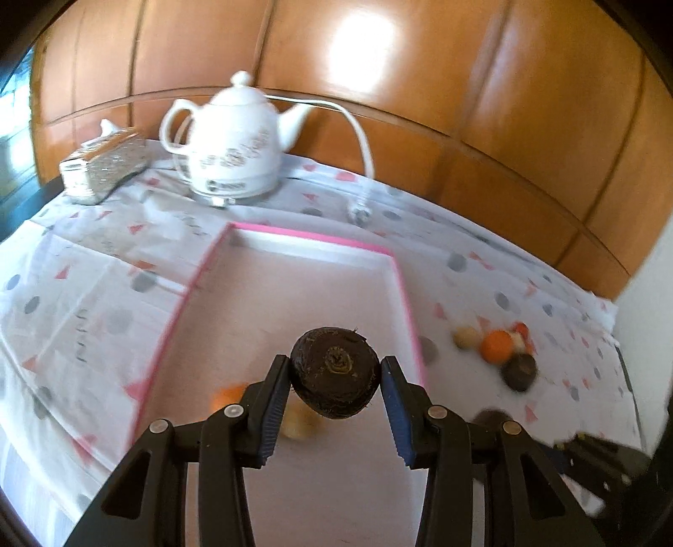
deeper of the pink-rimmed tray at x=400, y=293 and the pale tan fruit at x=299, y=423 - The pink-rimmed tray
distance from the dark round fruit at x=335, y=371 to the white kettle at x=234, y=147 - 311 mm
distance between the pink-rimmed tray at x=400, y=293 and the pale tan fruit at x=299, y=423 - 154 mm
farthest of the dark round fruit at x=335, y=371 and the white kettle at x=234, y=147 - The white kettle
